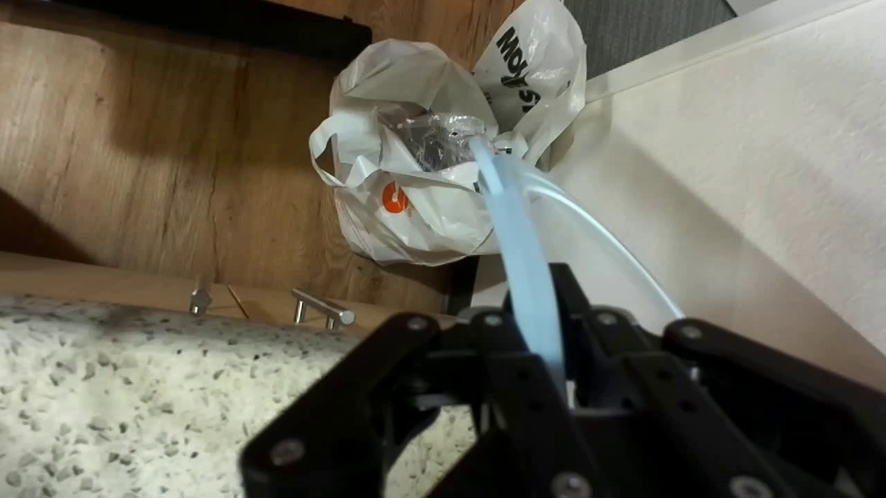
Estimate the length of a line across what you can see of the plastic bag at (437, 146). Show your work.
True size ~ 37.8 cm
Opposite edges: (323, 179), (582, 106)
Size in pixels = sqrt((582 - 323)**2 + (179 - 106)**2) = 269 px
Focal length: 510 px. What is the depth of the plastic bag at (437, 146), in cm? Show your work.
Distance = focal length * true size / size in pixels = 510 * 37.8 / 269 = 71.7 cm
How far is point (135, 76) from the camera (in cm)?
87.5
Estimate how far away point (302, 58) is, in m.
1.00
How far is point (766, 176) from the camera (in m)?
0.53
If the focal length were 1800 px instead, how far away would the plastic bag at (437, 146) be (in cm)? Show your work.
Distance = focal length * true size / size in pixels = 1800 * 37.8 / 269 = 252.9 cm
